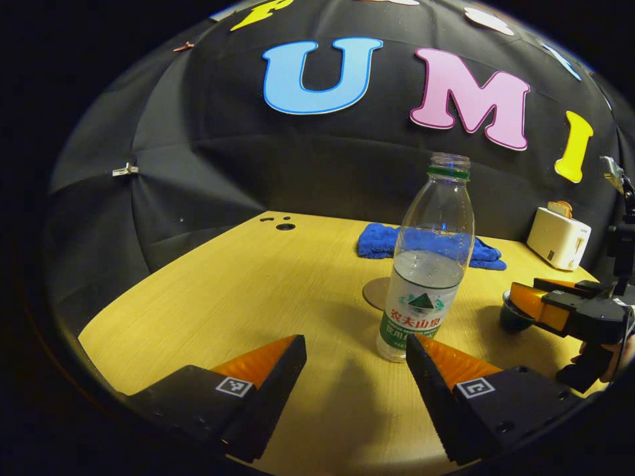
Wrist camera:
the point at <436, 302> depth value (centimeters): 14.0
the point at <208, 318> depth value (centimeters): 25.3
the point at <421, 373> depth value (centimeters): 9.1
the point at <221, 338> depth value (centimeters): 22.3
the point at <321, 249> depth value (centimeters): 46.2
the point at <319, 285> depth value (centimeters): 34.2
